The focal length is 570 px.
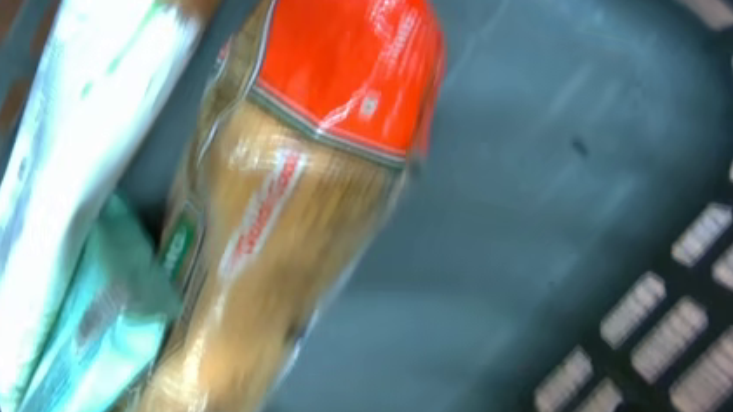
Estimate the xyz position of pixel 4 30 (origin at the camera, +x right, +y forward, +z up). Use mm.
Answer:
(-122, 179, 59)

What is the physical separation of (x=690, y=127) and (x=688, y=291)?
2.51 inches

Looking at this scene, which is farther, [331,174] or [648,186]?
[648,186]

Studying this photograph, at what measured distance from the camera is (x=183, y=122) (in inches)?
8.99

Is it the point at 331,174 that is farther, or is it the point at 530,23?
the point at 530,23

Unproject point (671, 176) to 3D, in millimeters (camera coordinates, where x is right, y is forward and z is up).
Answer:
(111, 224, 10)

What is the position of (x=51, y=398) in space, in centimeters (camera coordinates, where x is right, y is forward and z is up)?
(-12.1, 20.0, -7.4)

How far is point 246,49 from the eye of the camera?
18.6 centimetres

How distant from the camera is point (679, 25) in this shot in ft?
0.687

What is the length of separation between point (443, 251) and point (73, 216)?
14.5 centimetres

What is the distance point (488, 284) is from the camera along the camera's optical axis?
0.775 feet

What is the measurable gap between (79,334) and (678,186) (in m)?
0.229

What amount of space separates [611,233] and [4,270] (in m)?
0.241

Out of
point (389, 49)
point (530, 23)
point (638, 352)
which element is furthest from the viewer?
point (530, 23)

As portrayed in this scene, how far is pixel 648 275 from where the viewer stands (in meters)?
0.215

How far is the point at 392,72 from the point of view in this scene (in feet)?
0.566

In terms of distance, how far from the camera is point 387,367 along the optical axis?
244 millimetres

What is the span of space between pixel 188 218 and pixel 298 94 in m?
0.063

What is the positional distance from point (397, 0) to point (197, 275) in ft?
0.358

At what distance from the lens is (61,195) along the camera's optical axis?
198 mm

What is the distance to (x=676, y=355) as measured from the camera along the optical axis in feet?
0.597

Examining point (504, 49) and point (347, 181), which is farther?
point (504, 49)

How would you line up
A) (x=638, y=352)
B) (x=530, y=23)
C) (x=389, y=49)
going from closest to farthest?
1. (x=389, y=49)
2. (x=638, y=352)
3. (x=530, y=23)
